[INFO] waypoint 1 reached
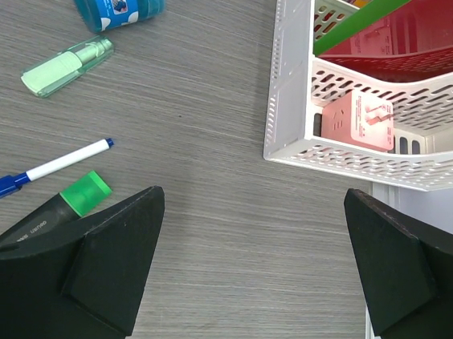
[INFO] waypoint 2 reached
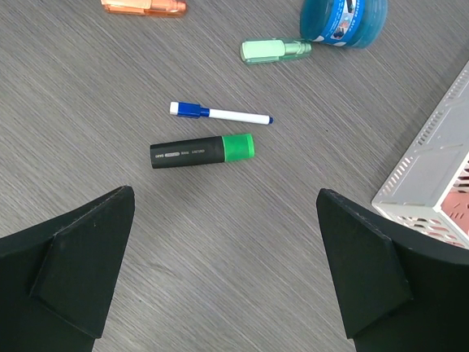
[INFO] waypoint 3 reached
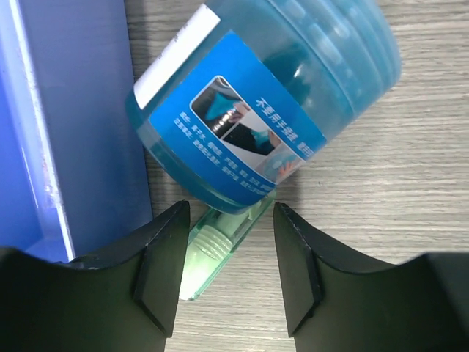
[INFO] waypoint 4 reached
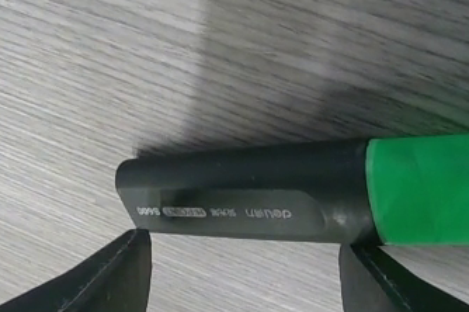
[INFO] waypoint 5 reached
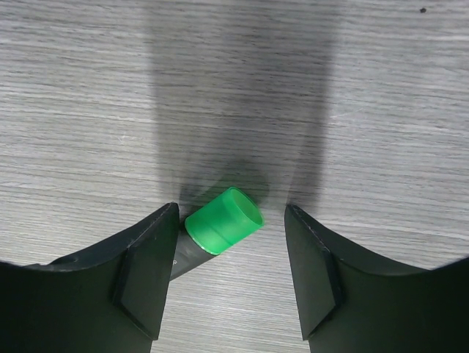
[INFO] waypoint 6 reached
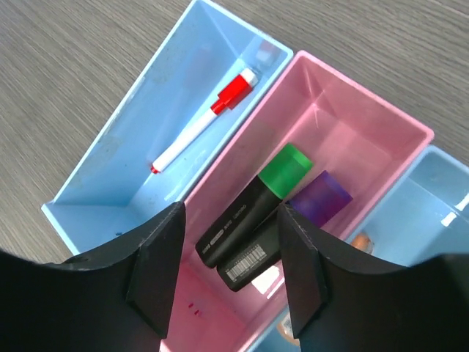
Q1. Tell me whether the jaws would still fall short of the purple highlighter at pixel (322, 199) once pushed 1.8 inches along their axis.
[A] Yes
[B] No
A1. B

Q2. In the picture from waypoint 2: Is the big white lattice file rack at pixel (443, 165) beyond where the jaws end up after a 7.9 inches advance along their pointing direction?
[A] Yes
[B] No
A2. B

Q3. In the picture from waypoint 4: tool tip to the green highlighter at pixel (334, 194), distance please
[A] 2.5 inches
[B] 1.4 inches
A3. B

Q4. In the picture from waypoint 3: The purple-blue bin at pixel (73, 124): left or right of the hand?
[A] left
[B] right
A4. A

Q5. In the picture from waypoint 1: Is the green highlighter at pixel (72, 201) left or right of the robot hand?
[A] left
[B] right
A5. A

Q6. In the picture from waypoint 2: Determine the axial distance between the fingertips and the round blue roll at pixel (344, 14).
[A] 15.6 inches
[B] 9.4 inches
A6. B

